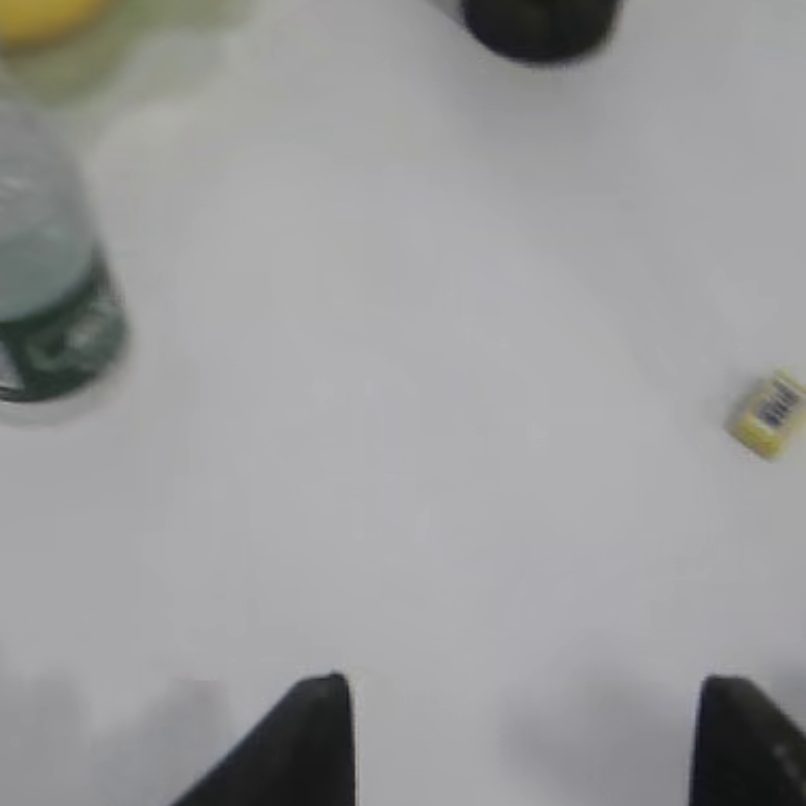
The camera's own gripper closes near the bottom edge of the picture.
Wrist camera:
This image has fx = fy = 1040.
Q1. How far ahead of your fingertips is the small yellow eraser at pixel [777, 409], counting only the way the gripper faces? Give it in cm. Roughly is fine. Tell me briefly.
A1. 30 cm in the pointing direction.

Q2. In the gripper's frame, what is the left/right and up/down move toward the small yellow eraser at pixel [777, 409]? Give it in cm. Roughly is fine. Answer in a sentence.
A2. Move the gripper 11 cm right and 5 cm down.

